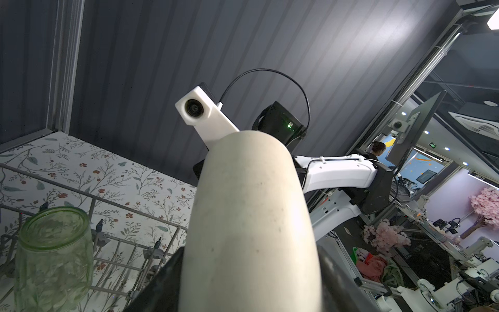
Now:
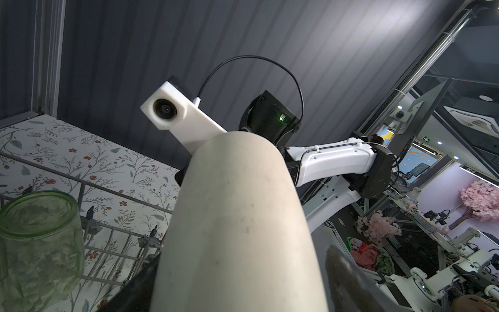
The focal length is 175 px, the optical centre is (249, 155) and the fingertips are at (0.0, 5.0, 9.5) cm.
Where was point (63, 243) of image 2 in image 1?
[75, 254]
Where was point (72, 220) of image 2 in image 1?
[84, 234]
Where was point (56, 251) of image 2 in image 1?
[69, 262]
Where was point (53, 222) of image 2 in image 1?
[67, 235]
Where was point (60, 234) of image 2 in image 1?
[73, 246]
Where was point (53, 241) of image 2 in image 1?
[67, 253]
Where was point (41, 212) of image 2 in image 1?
[57, 225]
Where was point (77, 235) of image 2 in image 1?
[88, 247]
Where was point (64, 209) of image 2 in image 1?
[77, 223]
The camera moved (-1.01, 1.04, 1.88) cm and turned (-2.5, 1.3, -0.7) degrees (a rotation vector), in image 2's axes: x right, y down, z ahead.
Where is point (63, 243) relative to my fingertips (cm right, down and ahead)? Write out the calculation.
Same point in image 1: (75, 254)
Lens distortion: small
Corrected for the turn = (75, 254) rotated by (2.5, -1.3, 0.7) degrees = (70, 244)
Disparity in x = 70 - 63 = 7 px, too small to triangulate
Depth ≈ 21.0 cm
Right of the camera ≈ -22.5 cm
Down from the camera ≈ 9.9 cm
From the fingertips = (right, down, depth) - fingertips = (-22.5, 9.9, 21.0) - (0.0, 5.0, 9.5) = (-22.5, 4.9, 11.5) cm
Between the fingers? no
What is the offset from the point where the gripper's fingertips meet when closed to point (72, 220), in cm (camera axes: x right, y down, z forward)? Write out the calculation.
Same point in image 1: (84, 234)
Lens distortion: small
Corrected for the turn = (84, 234) rotated by (2.5, -1.3, 0.7) degrees = (79, 225)
Disparity in x = 79 - 72 = 7 px, too small to triangulate
Depth ≈ 21.1 cm
Right of the camera ≈ -21.4 cm
Down from the camera ≈ 7.4 cm
From the fingertips = (right, down, depth) - fingertips = (-21.4, 7.4, 21.1) - (0.0, 5.0, 9.5) = (-21.4, 2.4, 11.6) cm
Between the fingers? no
